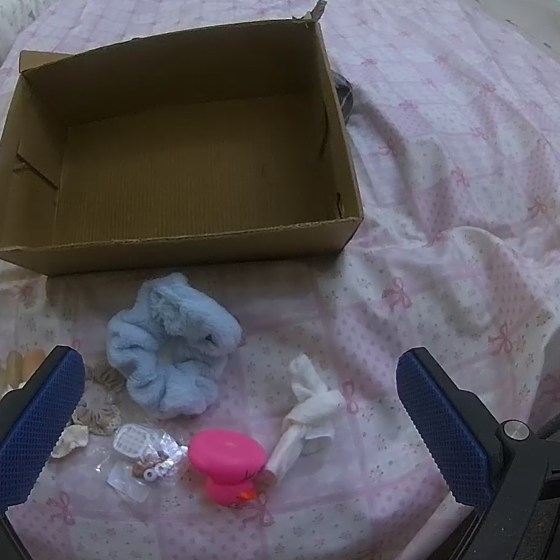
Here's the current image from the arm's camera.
sensor-to-scrunchies distance - 237 millimetres
width of the scrunchies in scene - 78 millimetres
